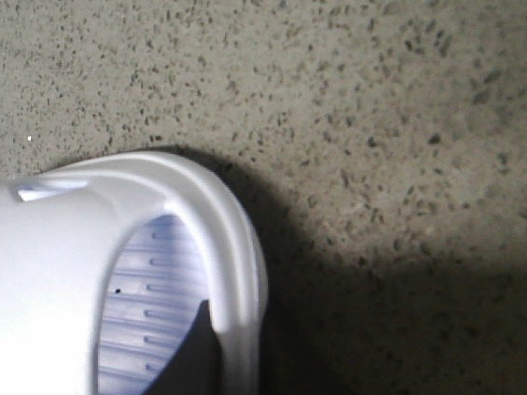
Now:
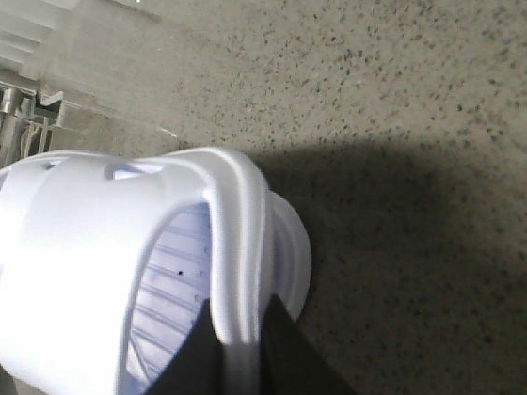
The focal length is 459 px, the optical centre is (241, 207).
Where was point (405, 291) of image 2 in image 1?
[22, 100]
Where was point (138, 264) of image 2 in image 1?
moved
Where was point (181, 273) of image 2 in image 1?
moved
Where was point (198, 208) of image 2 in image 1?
moved
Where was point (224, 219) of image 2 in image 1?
moved
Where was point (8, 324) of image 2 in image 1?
out of view
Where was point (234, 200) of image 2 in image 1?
moved
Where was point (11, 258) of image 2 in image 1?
out of view
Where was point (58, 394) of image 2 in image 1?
out of view
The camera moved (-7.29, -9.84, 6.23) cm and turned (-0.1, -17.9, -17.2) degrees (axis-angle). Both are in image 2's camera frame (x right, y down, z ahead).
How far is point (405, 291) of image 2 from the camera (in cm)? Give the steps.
Same point in image 1: (22, 100)
Lens distortion: small
With the camera's turn undone = (22, 100) rotated by (0.1, 17.9, 17.2) degrees = (215, 73)
Disparity in y = 73 - 291 = -218 px
Pixels from centre = 73 - 207 = -134 px
Depth = (focal length * move down - pixels from centre * move ahead) / disparity = (459 * (-9.84) - (-134) * 6.23) / (-218) = (-4516.56 - (-834.82)) / (-218) = -3681.74 / (-218) = 16.9 cm
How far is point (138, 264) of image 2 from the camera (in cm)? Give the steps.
Same point in image 1: it moved, so can't triangulate
Depth: about 12.2 cm
